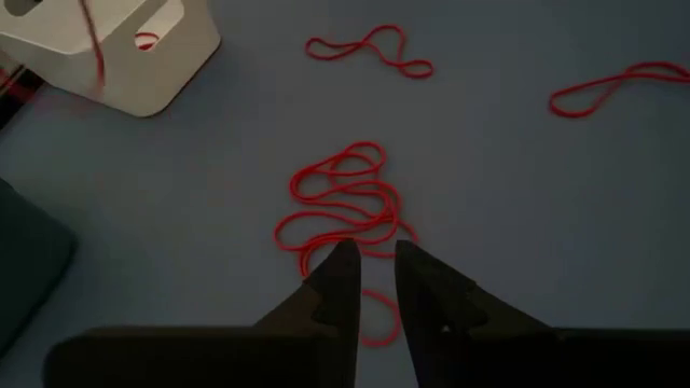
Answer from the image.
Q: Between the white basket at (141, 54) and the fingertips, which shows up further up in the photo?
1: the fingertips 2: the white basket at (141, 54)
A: 2
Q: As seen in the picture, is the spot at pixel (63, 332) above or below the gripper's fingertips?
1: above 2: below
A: 2
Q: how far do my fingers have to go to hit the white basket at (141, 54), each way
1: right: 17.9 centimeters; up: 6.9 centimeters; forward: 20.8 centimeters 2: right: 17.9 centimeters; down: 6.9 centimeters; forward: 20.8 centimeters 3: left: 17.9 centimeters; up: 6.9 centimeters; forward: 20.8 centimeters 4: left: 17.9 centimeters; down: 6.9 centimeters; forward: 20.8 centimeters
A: 3
